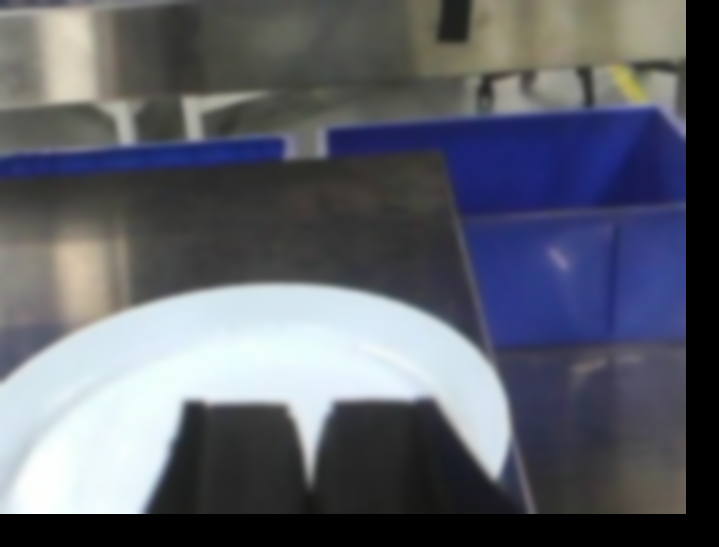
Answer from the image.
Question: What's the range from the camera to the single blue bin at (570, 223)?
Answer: 109.1 cm

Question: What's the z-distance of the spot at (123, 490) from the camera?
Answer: 34.7 cm

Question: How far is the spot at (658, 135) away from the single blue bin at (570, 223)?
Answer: 22.9 cm

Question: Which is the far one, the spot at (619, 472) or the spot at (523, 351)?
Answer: the spot at (523, 351)

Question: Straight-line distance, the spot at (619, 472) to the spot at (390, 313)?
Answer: 64.3 cm

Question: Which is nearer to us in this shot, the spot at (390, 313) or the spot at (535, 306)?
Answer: the spot at (390, 313)

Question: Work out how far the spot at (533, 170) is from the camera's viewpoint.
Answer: 127.3 cm

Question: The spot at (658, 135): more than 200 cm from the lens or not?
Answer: no

